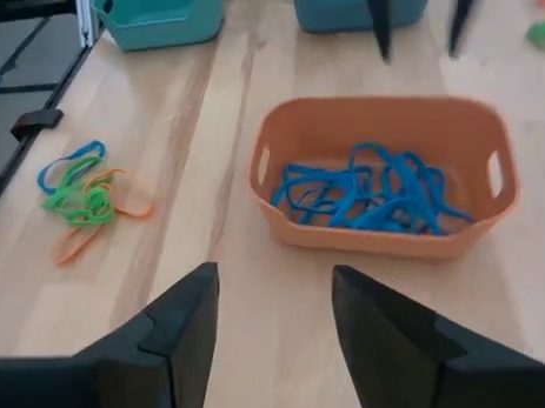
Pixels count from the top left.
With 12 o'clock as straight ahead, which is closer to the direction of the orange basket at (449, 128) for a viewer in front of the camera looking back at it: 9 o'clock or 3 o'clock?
9 o'clock
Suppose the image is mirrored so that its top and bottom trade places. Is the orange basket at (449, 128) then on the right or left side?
right
